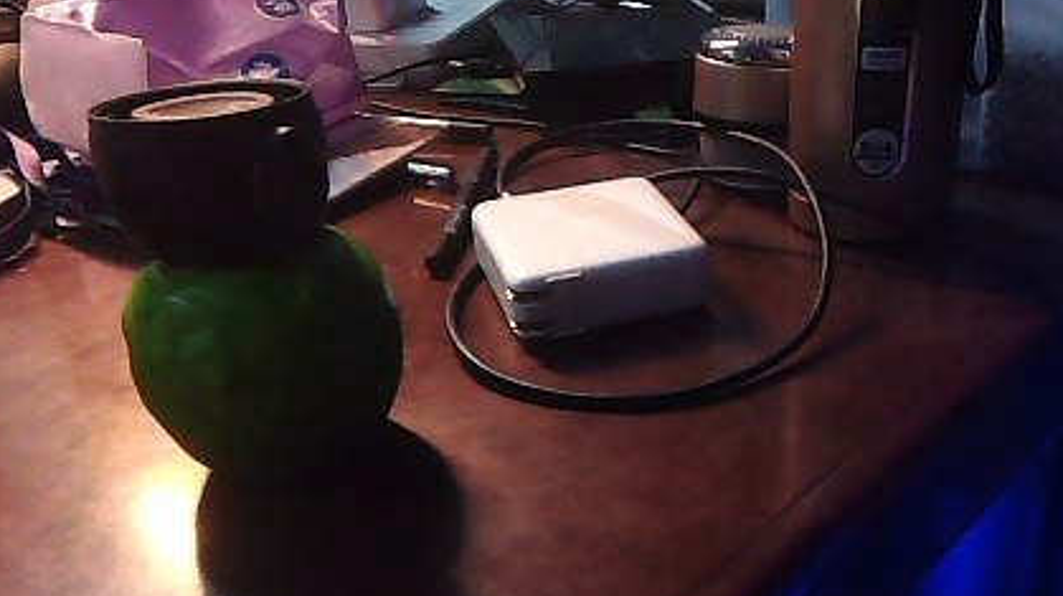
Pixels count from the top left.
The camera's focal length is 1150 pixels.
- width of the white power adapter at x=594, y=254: 8.3 cm
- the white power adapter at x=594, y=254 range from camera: 43.7 cm
